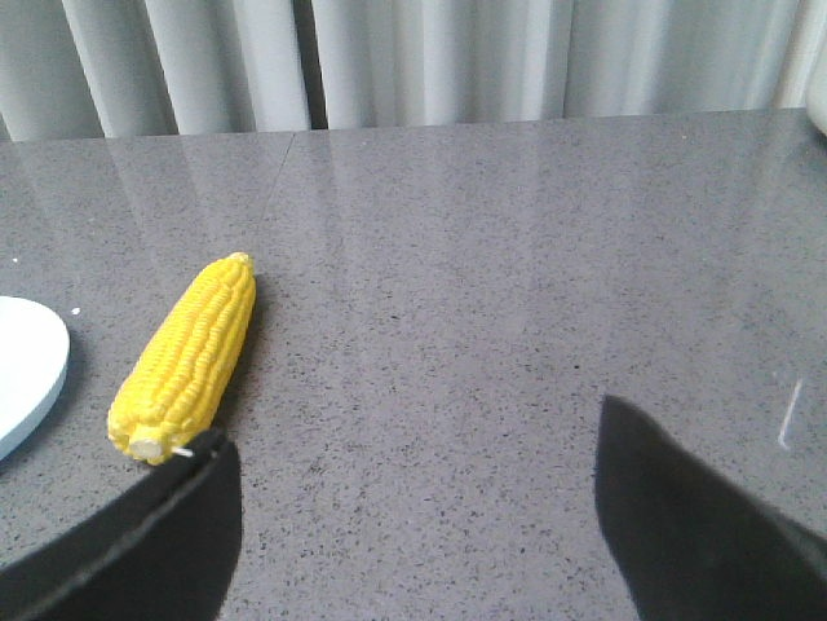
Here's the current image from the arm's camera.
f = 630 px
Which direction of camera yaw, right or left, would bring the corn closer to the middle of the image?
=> left
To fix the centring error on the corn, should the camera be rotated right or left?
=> left
